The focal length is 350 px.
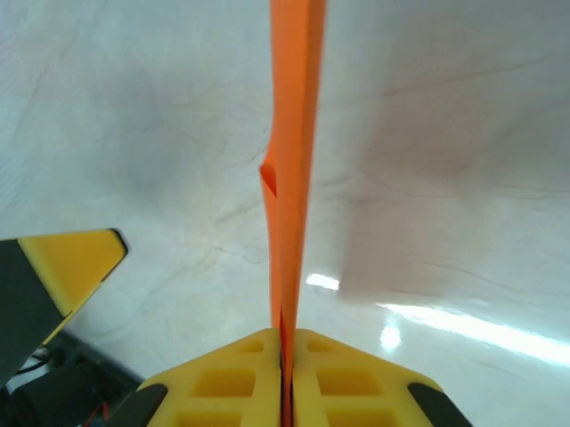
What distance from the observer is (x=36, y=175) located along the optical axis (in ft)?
1.260

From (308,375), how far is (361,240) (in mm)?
127

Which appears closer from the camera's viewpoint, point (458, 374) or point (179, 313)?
point (458, 374)

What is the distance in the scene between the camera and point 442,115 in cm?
15.5

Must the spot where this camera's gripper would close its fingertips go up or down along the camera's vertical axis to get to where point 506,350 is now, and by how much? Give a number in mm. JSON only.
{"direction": "down", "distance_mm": 26}

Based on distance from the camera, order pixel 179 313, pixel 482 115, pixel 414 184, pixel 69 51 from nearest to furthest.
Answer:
pixel 482 115 → pixel 414 184 → pixel 179 313 → pixel 69 51

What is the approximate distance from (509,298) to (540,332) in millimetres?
17

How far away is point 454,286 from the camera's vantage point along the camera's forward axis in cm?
16.4

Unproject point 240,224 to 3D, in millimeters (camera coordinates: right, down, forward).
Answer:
(-26, 7, 231)

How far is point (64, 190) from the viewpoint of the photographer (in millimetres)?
355

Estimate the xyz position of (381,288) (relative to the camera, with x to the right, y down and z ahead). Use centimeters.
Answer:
(5.3, 3.9, 18.4)

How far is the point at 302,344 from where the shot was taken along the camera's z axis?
0.078 meters

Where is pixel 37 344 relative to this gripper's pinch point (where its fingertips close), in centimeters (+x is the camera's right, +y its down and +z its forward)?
(-9.6, 1.5, 4.1)

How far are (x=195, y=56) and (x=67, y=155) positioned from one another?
19.5 cm

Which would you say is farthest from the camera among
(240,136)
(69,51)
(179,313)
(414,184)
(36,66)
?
(36,66)

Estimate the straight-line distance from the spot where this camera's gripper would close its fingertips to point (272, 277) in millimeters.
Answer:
129

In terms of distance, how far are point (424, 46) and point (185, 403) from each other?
0.164 meters

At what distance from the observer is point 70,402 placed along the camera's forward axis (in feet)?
1.096

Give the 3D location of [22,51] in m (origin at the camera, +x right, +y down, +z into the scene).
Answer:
(-0.263, -0.167, 0.354)

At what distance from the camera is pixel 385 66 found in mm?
164

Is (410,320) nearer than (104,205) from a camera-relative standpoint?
Yes

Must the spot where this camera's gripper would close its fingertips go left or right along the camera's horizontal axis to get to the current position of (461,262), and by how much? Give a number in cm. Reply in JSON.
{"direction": "right", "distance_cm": 8.2}

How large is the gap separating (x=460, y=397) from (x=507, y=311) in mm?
51

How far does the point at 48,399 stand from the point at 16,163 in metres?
0.266

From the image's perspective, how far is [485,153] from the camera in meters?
0.148

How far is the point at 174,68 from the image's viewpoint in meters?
0.241

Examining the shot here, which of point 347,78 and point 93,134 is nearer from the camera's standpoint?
point 347,78
